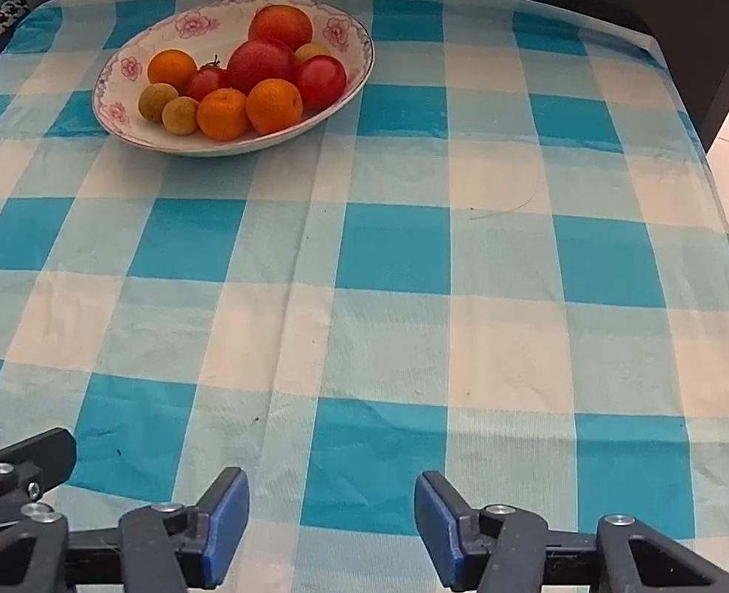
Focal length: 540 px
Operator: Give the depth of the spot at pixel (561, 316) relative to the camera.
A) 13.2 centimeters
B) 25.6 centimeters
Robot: B
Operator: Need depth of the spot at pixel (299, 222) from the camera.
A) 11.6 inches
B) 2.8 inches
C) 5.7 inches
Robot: A
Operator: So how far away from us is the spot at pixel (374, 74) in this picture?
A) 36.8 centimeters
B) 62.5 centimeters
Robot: A
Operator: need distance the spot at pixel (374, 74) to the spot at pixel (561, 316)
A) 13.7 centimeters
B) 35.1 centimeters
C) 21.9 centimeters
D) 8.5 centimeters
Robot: C
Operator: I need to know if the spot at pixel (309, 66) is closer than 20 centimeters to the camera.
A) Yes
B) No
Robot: B
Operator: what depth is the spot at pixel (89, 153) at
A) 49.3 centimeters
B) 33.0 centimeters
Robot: B
